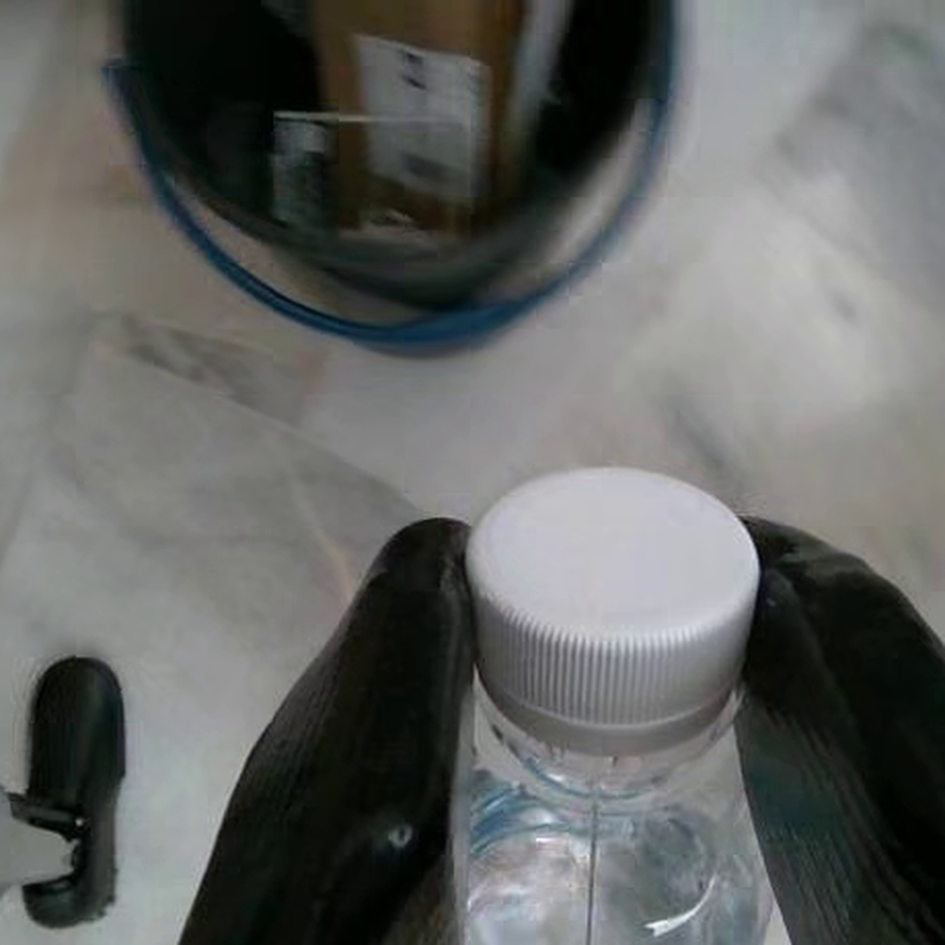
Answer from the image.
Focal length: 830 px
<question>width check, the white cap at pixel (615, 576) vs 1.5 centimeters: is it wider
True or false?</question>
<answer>true</answer>
